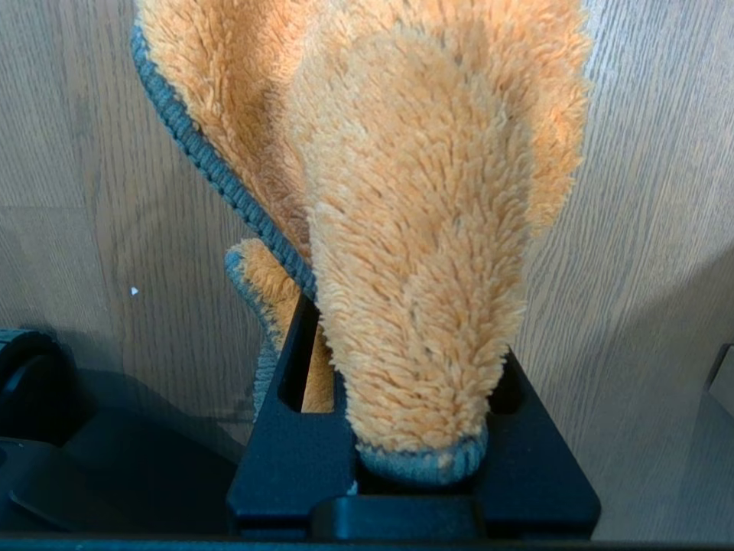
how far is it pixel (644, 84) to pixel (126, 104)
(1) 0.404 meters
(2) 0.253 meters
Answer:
(1)
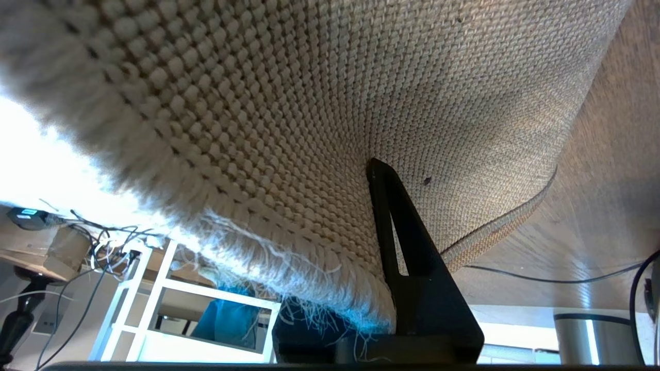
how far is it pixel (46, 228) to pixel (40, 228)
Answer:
0.013 meters
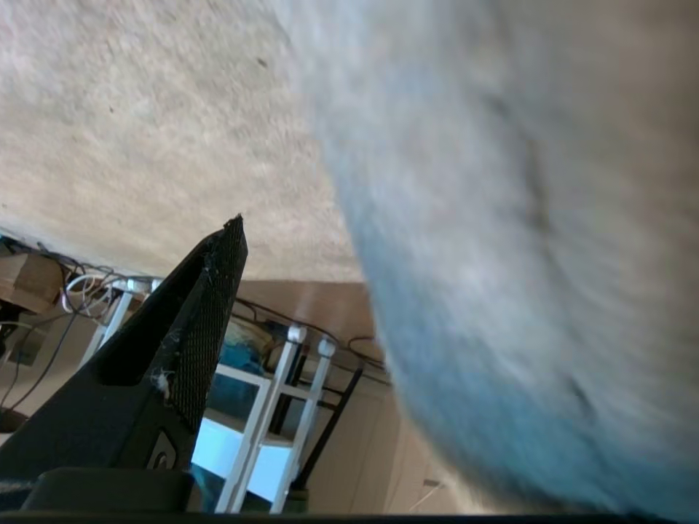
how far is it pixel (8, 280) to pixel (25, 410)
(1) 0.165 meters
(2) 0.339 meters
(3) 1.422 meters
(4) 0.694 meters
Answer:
(4)
